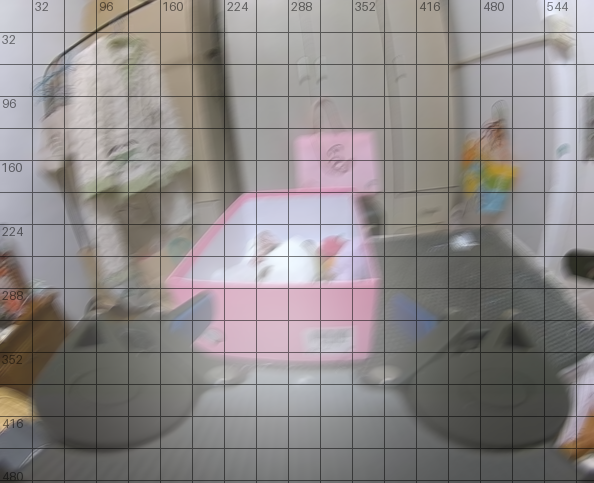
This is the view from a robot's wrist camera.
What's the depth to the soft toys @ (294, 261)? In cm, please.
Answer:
about 32.9 cm
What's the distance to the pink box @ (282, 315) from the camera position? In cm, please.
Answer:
about 25.0 cm
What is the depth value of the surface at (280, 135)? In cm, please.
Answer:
about 112.2 cm
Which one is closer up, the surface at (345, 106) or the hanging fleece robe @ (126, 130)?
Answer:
the hanging fleece robe @ (126, 130)
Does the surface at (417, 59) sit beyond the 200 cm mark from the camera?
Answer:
no
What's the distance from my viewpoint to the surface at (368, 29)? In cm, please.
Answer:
about 95.1 cm
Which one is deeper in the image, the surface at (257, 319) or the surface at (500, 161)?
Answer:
the surface at (500, 161)
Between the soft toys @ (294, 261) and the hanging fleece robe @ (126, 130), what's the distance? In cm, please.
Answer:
about 88.0 cm
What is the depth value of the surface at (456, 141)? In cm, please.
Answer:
about 116.4 cm
